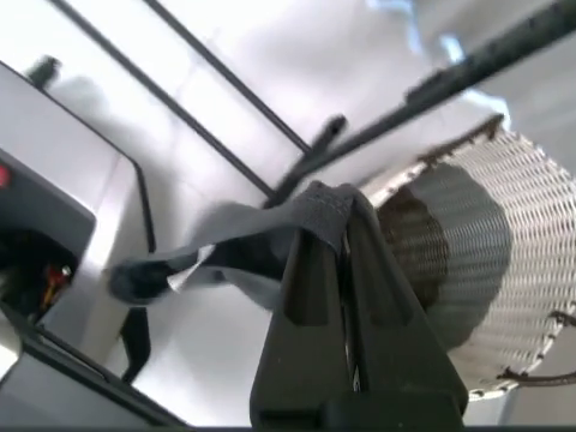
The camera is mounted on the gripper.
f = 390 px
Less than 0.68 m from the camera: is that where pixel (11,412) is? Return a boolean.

True

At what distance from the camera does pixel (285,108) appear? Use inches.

37.3 in.

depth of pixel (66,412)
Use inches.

11.4 in.

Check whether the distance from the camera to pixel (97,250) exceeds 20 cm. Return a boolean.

True

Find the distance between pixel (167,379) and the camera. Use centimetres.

77.9 cm.

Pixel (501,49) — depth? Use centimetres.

38.9 cm.

